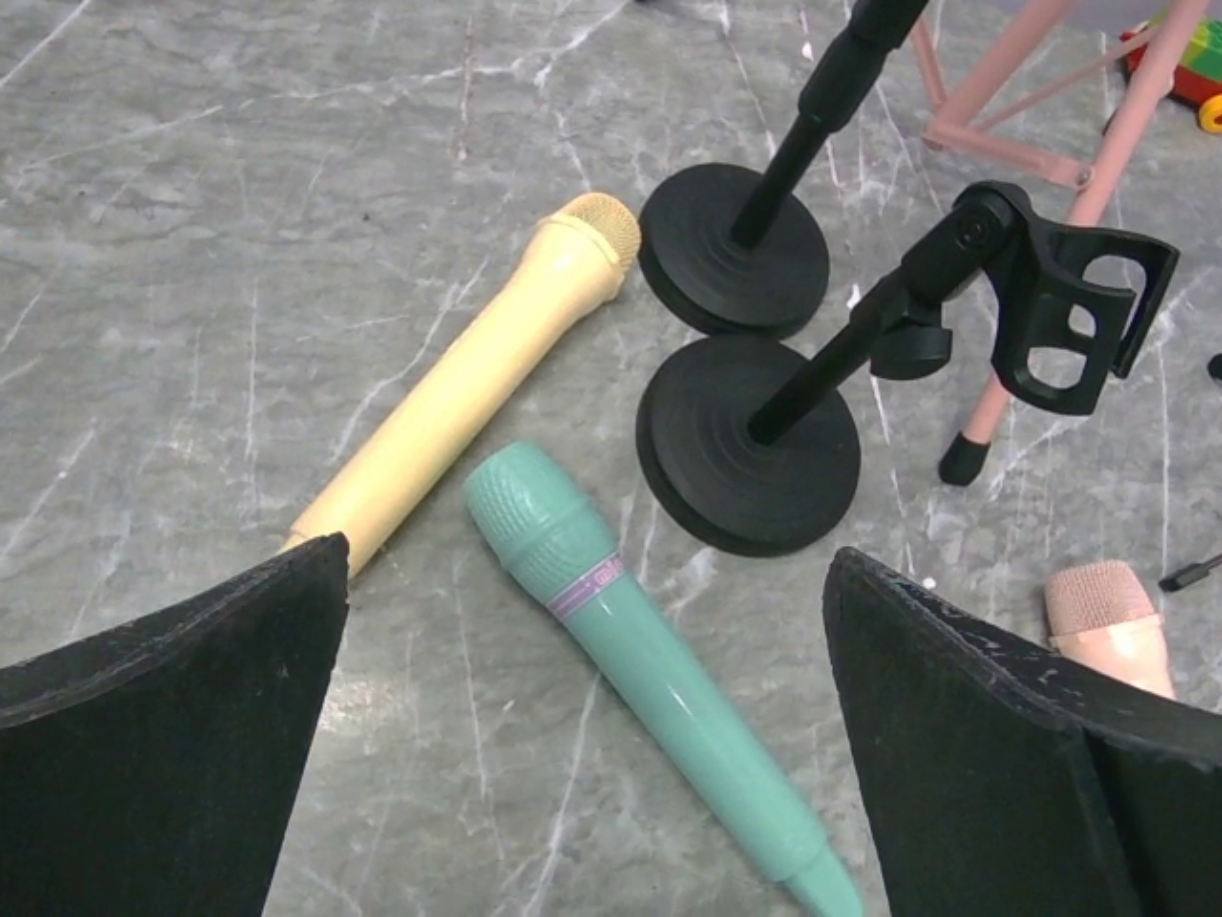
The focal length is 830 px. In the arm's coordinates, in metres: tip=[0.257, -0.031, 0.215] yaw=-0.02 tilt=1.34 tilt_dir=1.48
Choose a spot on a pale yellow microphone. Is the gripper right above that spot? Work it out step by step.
Pale yellow microphone: at (581, 249)
Going straight down, the gripper lands at: (461, 719)
Offset right in the picture ≈ 0.030 m
Offset up in the picture ≈ 0.202 m
Picture right, in the arm's axes = (cos(yaw), sin(yaw)) = (cos(-0.02), sin(-0.02)) = (1.000, -0.020)
Picture up, in the arm's axes = (-sin(yaw), cos(yaw)) = (0.020, 1.000)
Move = offset right * picture right + offset up * picture up = 0.030 * (1.000, -0.020) + 0.202 * (0.020, 1.000) = (0.034, 0.201) m
New position = tip + move = (0.257, -0.031) + (0.034, 0.201) = (0.291, 0.170) m
Length of the move = sqrt(0.034^2 + 0.201^2) = 0.204 m
Lined up (within 0.02 m)? 0.204 >= 0.02, so no
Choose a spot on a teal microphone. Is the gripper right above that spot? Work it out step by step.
Teal microphone: at (543, 526)
Going straight down, the gripper lands at: (461, 719)
Offset right in the picture ≈ 0.021 m
Offset up in the picture ≈ 0.068 m
Picture right, in the arm's axes = (cos(yaw), sin(yaw)) = (cos(-0.02), sin(-0.02)) = (1.000, -0.020)
Picture up, in the arm's axes = (-sin(yaw), cos(yaw)) = (0.020, 1.000)
Move = offset right * picture right + offset up * picture up = 0.021 * (1.000, -0.020) + 0.068 * (0.020, 1.000) = (0.022, 0.068) m
New position = tip + move = (0.257, -0.031) + (0.022, 0.068) = (0.279, 0.037) m
Length of the move = sqrt(0.022^2 + 0.068^2) = 0.071 m
Lined up (within 0.02 m)? 0.071 >= 0.02, so no
